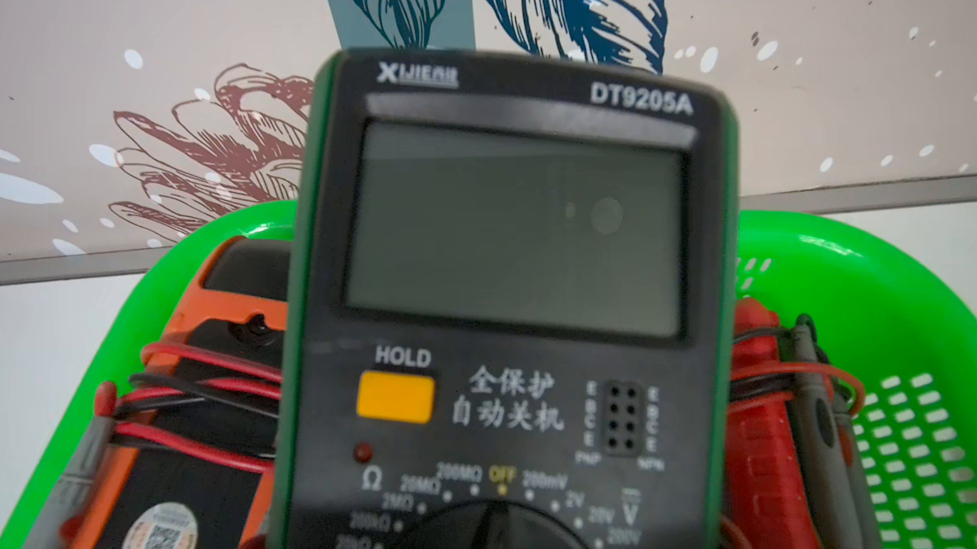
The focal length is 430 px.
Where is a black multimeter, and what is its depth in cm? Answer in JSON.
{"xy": [506, 335], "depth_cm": 7.7}
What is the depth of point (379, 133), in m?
0.081
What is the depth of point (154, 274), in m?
0.212
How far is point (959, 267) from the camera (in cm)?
29.9
